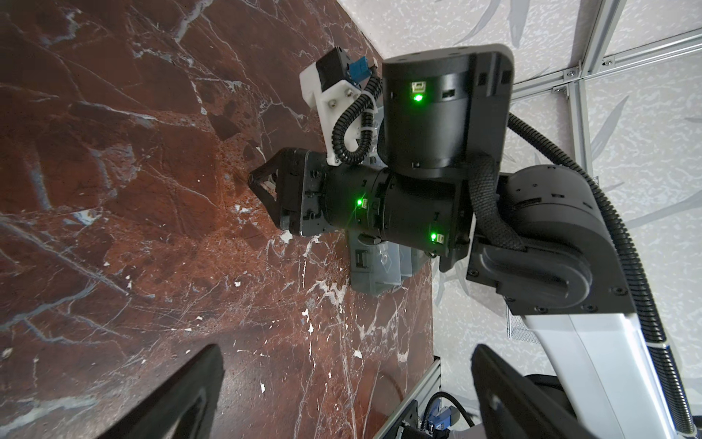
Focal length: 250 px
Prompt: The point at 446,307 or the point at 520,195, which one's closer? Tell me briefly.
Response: the point at 520,195

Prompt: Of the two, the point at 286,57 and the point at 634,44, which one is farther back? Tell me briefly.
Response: The point at 634,44, by depth.

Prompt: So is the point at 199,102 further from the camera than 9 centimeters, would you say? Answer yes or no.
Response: Yes

